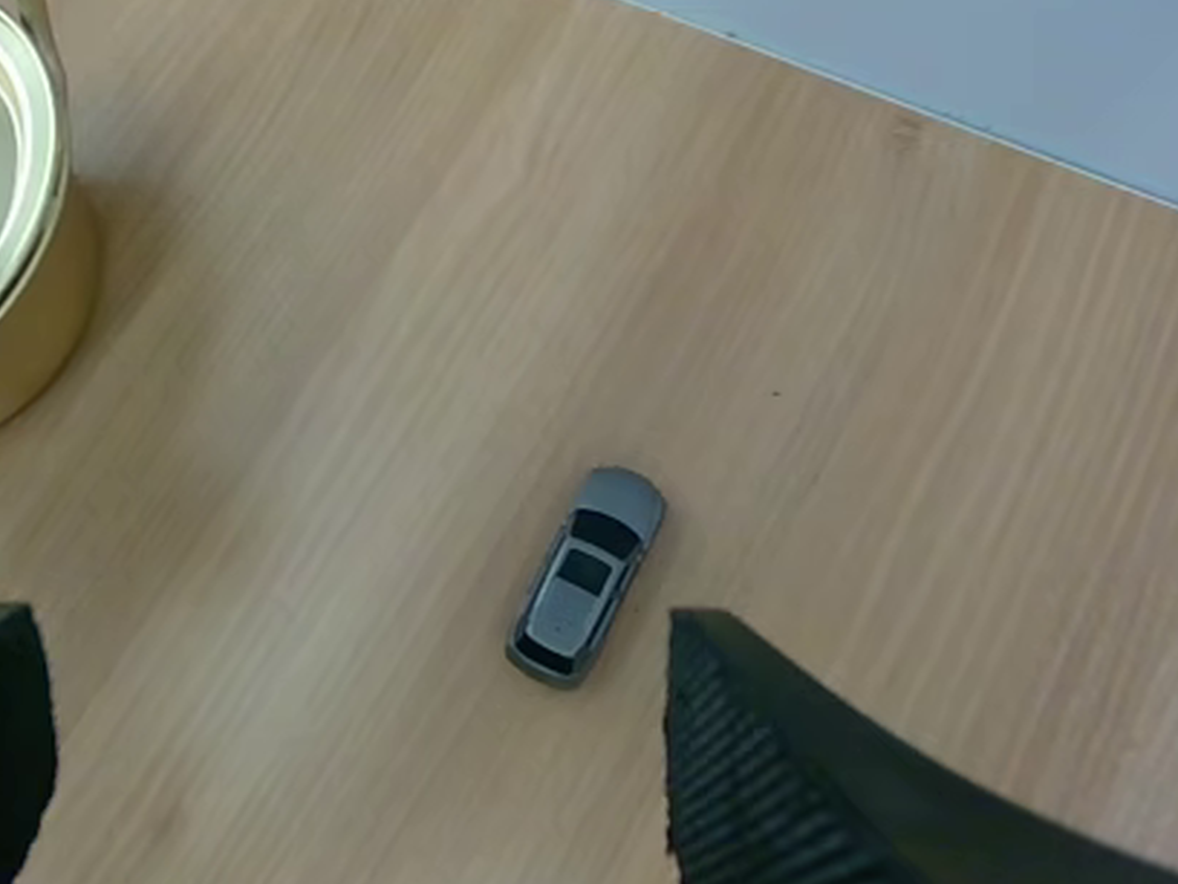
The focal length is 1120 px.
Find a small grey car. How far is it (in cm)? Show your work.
Pixel: (613, 521)
Edges: (537, 678), (634, 474)
Size in the image = √((634 − 537)² + (678 − 474)²) = 226 px
Real size ≈ 6.6 cm
Depth = focal length × real size / size in the image = 1120 × 6.6 / 226 = 32.7 cm
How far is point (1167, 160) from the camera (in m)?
0.352
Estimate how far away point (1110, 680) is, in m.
0.312
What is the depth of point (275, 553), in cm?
36.0
